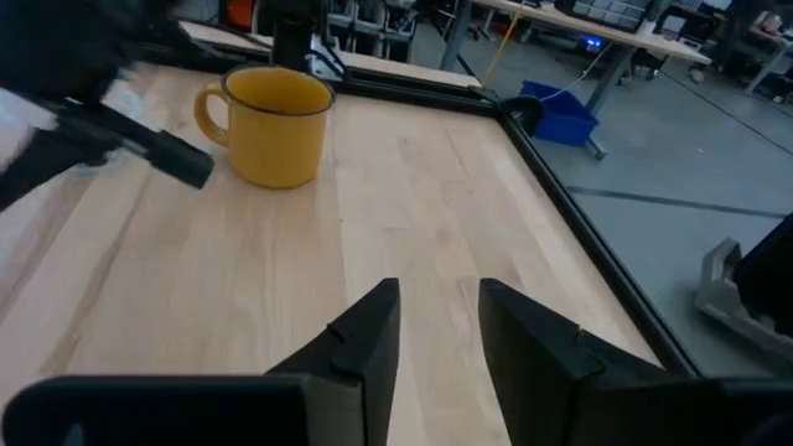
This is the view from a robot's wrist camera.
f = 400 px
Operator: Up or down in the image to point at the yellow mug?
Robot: Up.
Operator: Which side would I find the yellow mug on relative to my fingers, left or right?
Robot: Left.
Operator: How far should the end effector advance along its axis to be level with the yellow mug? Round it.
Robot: About 15 inches.
